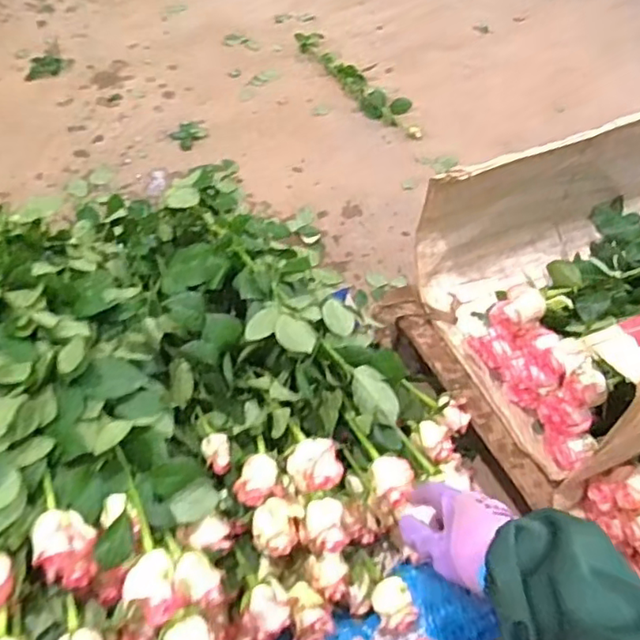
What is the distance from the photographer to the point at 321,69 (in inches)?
61.85

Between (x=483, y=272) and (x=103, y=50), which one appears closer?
(x=483, y=272)

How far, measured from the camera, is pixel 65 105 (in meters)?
1.395

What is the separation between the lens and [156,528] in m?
0.569

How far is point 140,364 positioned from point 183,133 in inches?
32.37

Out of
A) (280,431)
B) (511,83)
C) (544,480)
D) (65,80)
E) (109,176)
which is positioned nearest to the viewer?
(280,431)

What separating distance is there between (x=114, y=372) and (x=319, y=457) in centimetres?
25.2

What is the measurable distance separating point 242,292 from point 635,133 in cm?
65.5

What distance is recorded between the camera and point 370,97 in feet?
4.874

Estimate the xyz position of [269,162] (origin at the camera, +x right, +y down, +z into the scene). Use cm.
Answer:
(-11.5, -36.1, 133.2)

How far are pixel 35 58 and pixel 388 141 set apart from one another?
0.969m

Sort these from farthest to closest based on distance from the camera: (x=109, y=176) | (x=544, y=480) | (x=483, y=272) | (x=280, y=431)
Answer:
(x=109, y=176), (x=483, y=272), (x=544, y=480), (x=280, y=431)

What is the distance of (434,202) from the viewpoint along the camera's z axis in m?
0.824

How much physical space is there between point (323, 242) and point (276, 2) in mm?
1133

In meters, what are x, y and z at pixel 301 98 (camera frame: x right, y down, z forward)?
(-0.048, -0.571, 1.498)

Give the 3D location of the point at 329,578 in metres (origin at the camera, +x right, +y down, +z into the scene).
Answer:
(0.010, 0.283, 0.637)

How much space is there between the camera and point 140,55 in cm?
158.7

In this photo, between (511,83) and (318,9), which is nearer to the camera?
(511,83)

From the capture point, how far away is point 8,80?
4.772 ft

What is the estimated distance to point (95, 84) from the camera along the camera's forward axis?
4.826 ft

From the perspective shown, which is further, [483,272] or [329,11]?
[329,11]

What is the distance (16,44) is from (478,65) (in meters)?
1.295

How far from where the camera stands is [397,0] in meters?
1.903
